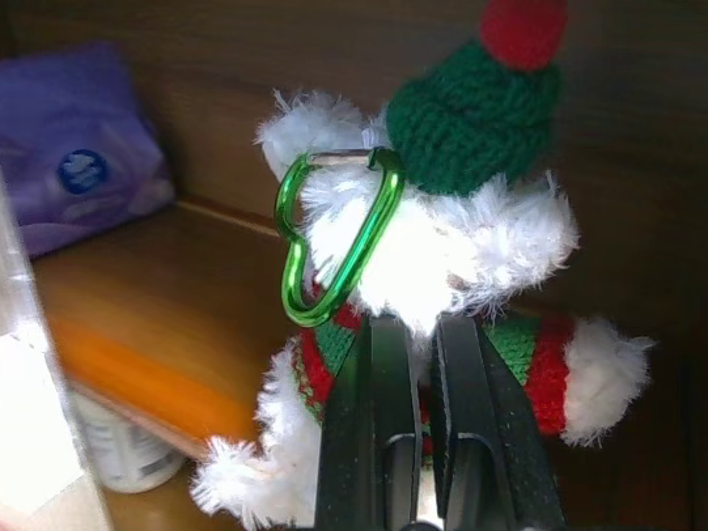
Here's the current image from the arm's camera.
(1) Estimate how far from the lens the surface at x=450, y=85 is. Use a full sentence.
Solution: In this image, the depth of the surface at x=450, y=85 is roughly 102 millimetres.
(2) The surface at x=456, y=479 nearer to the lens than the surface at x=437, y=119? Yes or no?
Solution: yes
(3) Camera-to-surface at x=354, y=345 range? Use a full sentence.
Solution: From the viewpoint of this photo, the surface at x=354, y=345 is 96 millimetres away.
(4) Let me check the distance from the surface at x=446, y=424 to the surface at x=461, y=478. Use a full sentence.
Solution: In the real scene, the surface at x=446, y=424 and the surface at x=461, y=478 are separated by 8 millimetres, point to point.
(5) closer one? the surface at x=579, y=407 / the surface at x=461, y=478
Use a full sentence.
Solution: Of the surface at x=579, y=407 and the surface at x=461, y=478, nearest the camera position is the surface at x=461, y=478.
